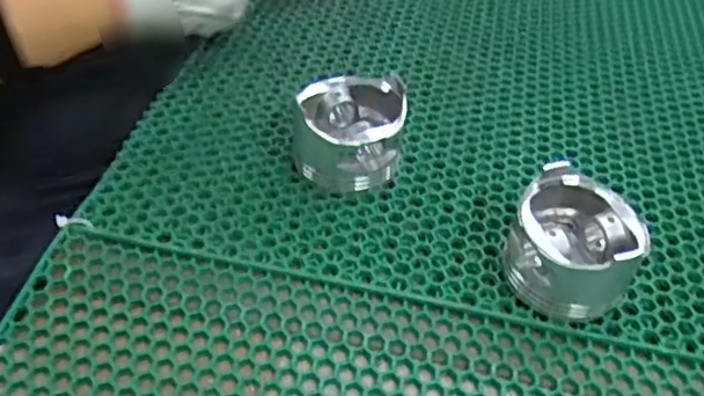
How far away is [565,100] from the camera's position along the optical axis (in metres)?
0.545

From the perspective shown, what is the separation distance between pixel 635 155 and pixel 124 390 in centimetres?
38.2

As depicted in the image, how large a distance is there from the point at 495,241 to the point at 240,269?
0.521ft

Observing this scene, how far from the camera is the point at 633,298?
0.406 m

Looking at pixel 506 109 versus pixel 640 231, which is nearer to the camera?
pixel 640 231

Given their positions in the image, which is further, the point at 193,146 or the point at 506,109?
the point at 506,109

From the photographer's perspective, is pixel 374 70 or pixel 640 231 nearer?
pixel 640 231

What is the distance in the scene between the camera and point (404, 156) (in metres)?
0.480

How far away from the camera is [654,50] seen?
0.596 meters

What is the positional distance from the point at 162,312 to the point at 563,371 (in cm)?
22.3

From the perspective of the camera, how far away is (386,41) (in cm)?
58.7

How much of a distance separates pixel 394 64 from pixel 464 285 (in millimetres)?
231

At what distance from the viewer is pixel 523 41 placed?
60.2 cm

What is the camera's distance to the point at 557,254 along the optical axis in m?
0.366

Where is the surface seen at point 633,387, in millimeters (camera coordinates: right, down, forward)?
(152, 102, 366)

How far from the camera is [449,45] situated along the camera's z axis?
58.9cm

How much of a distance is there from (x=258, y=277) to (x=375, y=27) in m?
0.294

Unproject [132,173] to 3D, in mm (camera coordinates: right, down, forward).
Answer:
(-146, -17, 453)

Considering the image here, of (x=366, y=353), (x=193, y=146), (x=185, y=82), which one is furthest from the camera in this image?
(x=185, y=82)

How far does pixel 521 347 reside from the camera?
378 mm

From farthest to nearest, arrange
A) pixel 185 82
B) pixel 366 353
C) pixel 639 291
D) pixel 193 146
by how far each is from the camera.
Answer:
1. pixel 185 82
2. pixel 193 146
3. pixel 639 291
4. pixel 366 353

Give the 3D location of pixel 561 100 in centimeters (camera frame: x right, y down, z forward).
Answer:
(16.7, -7.8, 54.4)

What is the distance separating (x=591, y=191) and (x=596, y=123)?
145mm
